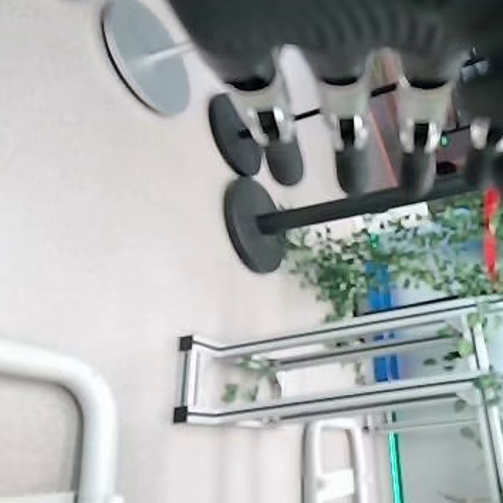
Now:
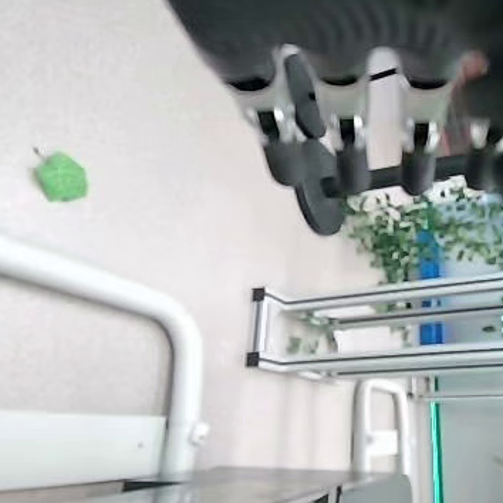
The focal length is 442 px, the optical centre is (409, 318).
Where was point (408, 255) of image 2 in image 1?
[355, 286]
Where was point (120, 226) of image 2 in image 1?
[16, 286]
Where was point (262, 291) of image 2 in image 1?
[190, 340]
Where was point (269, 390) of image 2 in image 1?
[201, 444]
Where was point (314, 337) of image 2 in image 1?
[254, 382]
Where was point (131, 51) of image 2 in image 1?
[29, 100]
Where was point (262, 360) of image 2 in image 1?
[191, 414]
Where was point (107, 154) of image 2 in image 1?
[0, 209]
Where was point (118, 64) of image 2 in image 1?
[14, 114]
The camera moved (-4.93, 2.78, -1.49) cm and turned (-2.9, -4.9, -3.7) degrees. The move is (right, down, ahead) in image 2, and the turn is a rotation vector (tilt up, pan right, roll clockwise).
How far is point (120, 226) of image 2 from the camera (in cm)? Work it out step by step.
Match in image 1: (16, 286)
Lens distortion: small
With the camera's turn undone = (16, 286) rotated by (2.9, 4.9, 3.7) degrees = (80, 244)
Disparity in x = 80 − 120 = -40 px
Pixels from centre = 80 − 409 = -329 px
Depth = (focal length × move right − pixels from centre × move ahead) ÷ disparity = (442 × (-4.93) − (-329) × (-1.49)) ÷ (-40) = (-2179.06 − 490.21) ÷ (-40) = -2669.27 ÷ (-40) = 66.7 cm
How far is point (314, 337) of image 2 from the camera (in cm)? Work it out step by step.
Match in image 1: (254, 382)
Lens distortion: small
With the camera's turn undone = (254, 382) rotated by (2.9, 4.9, 3.7) degrees = (293, 349)
Disparity in x = 293 − 314 = -21 px
Pixels from centre = 293 − 409 = -116 px
Depth = (focal length × move right − pixels from centre × move ahead) ÷ disparity = (442 × (-4.93) − (-116) × (-1.49)) ÷ (-21) = (-2179.06 − 172.84) ÷ (-21) = -2351.9 ÷ (-21) = 112.0 cm
